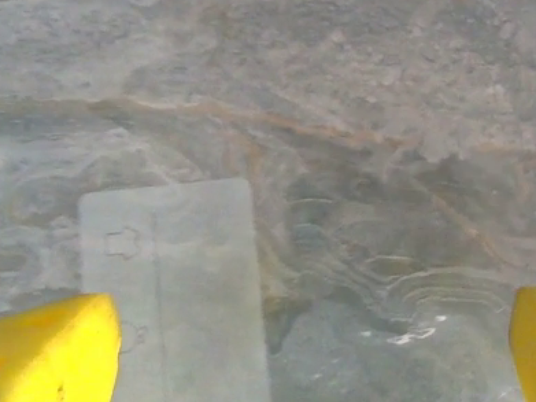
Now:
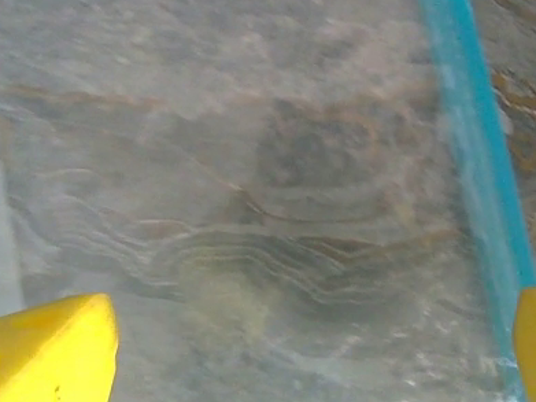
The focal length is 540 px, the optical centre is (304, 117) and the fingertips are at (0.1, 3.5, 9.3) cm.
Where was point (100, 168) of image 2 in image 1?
[344, 200]
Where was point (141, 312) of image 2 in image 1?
[376, 345]
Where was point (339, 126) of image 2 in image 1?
out of view
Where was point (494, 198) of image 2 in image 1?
out of view
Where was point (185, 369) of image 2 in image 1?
out of view
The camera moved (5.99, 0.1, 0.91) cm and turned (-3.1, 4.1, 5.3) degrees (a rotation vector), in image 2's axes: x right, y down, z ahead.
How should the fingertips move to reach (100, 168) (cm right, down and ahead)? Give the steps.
In image 1: (344, 200)
Lens distortion: small
Without the rotation = (344, 200) rotated by (3.1, -4.1, -5.3) degrees = (311, 168)
Disparity in x = 311 - 100 = 211 px
Pixels from centre = 311 - 304 = 7 px
Depth = (focal length * move right - pixels from centre * move ahead) / disparity = (540 * 5.99 - 7 * 0.91) / 211 = (3234.6 - 6.37) / 211 = 3228.23 / 211 = 15.3 cm
Right of the camera = (x - centre x) * depth / focal length = (100 - 304) * 15.3 / 540 = -5.8 cm
Down from the camera = (y - centre y) * depth / focal length = (168 - 117) * 15.3 / 540 = 1.4 cm
Offset = (right, down, depth) - fingertips = (-5.8, 1.4, 15.3) - (0.1, 3.5, 9.3) = (-5.9, -2.1, 6.0) cm
Between the fingers? no
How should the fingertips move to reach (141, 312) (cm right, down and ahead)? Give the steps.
In image 1: (376, 345)
Lens distortion: small
Without the rotation = (376, 345) rotated by (3.1, -4.1, -5.3) degrees = (355, 304)
Disparity in x = 355 - 141 = 214 px
Pixels from centre = 355 - 304 = 51 px
Depth = (focal length * move right - pixels from centre * move ahead) / disparity = (540 * 5.99 - 51 * 0.91) / 214 = (3234.6 - 46.41) / 214 = 3188.19 / 214 = 14.9 cm
Right of the camera = (x - centre x) * depth / focal length = (141 - 304) * 14.9 / 540 = -4.5 cm
Down from the camera = (y - centre y) * depth / focal length = (312 - 117) * 14.9 / 540 = 5.4 cm
Offset = (right, down, depth) - fingertips = (-4.5, 5.4, 14.9) - (0.1, 3.5, 9.3) = (-4.6, 1.9, 5.6) cm
Between the fingers? no
